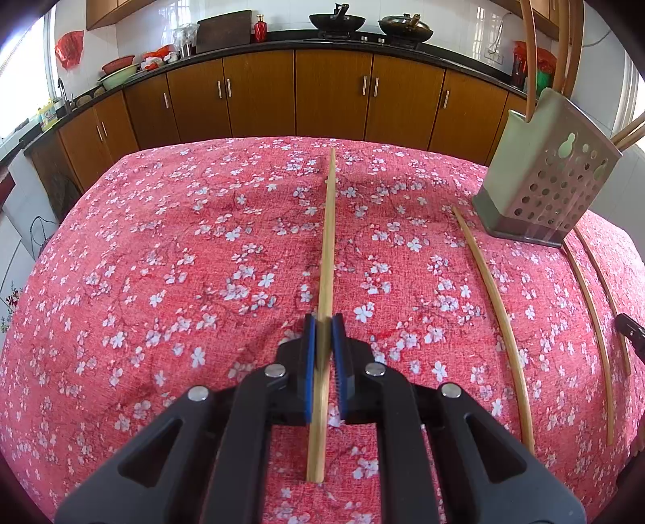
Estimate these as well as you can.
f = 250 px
Q: What's the straight distance from the desk at (161, 250) over to the point at (152, 205)? Roughly is fine.
A: 0.07 metres
Q: Give me the range from the camera to the desk at (161, 250). Roughly is fine.
A: 0.16 metres
Q: The point at (152, 205) — depth? Roughly is fine.
A: 0.19 metres
Q: Need the closer of the point at (367, 396) and the point at (285, 119) to the camera.
A: The point at (367, 396)
Q: Can you tell me whether the point at (387, 381) or the point at (306, 123) is closer to the camera?
A: The point at (387, 381)
Q: i need the depth for the point at (421, 128)
Roughly is fine.
A: 1.14 metres
Q: What depth would a depth sensor at the camera report for the point at (345, 118)? Roughly is fine.
A: 1.15 metres
